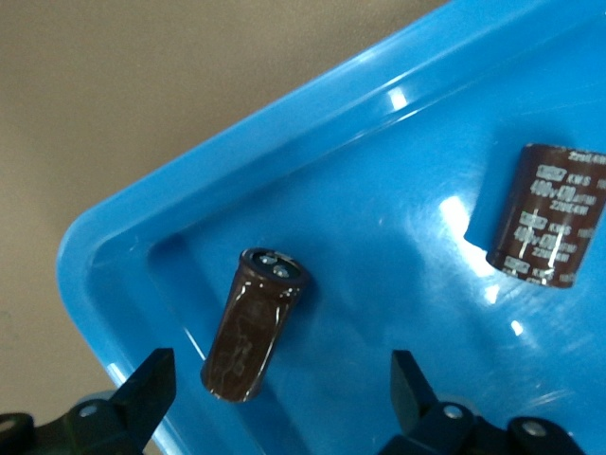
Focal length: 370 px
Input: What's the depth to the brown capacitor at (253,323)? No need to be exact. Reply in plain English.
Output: 14 centimeters from the camera.
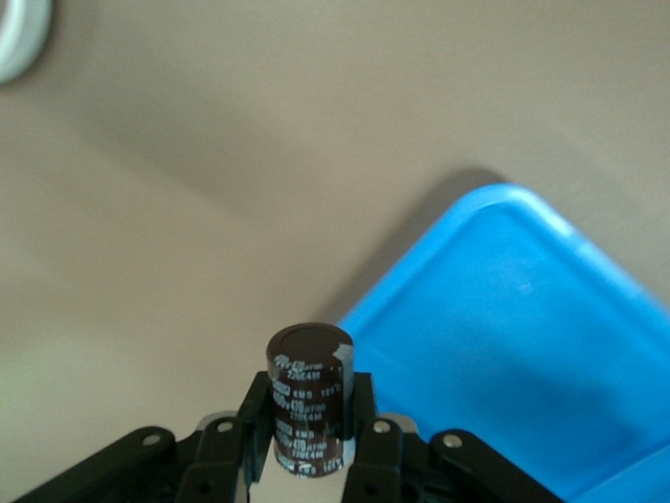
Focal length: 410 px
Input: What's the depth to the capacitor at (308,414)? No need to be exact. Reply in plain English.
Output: 13 centimeters from the camera.
